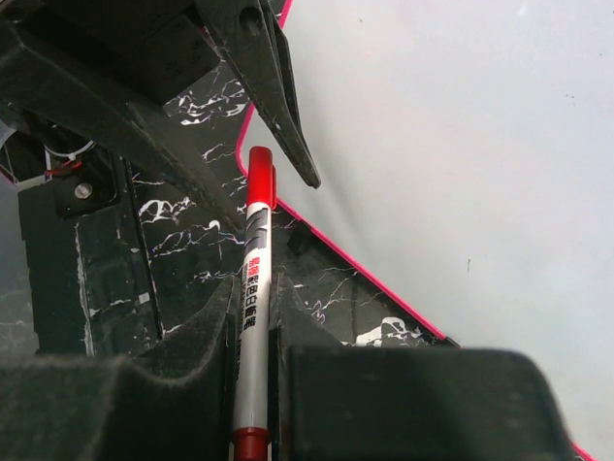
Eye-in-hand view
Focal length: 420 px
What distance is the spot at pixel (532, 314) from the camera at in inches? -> 12.0in.
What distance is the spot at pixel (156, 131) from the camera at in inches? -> 6.5in.
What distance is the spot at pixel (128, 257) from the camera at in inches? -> 16.6in.
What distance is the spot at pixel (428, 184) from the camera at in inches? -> 12.2in.
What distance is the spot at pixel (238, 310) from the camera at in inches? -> 4.1in.
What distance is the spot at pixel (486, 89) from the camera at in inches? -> 10.7in.
